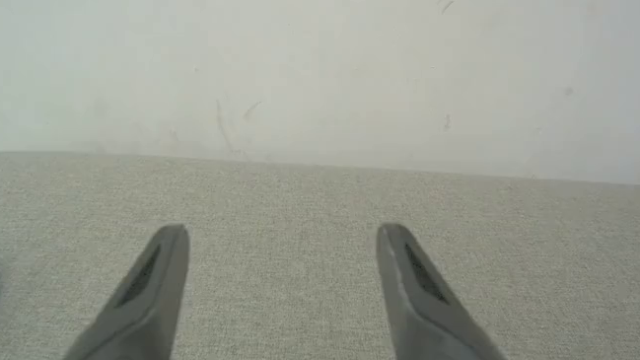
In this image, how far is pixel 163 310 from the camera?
81mm

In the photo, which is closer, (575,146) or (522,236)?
(522,236)

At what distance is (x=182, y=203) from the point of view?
0.376 m

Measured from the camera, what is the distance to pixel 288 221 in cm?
35.9

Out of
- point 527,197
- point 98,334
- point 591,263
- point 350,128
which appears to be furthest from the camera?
point 350,128

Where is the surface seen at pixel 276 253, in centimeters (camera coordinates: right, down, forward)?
(-3.0, 5.0, 32.4)

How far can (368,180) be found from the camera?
0.425 metres

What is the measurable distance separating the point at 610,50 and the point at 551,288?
1.117 feet

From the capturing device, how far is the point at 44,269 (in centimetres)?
30.0

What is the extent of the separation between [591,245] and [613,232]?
0.110 ft

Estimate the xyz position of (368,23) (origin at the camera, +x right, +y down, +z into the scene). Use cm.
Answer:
(4.9, -16.4, 51.1)

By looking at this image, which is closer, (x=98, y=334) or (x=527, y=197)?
(x=98, y=334)

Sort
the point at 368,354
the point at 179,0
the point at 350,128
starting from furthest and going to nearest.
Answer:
1. the point at 350,128
2. the point at 179,0
3. the point at 368,354

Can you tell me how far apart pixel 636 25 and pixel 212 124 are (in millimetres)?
477

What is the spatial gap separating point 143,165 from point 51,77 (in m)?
0.215

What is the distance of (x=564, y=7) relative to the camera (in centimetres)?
50.0

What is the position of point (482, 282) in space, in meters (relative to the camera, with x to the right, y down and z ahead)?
(0.101, 0.065, 0.311)

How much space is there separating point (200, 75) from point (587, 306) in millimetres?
434

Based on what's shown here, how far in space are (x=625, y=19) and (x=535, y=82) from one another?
10.5cm

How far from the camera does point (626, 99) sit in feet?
1.828

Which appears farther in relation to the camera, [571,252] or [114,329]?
[571,252]

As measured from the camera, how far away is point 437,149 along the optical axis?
0.598 metres

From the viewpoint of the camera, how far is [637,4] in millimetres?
498
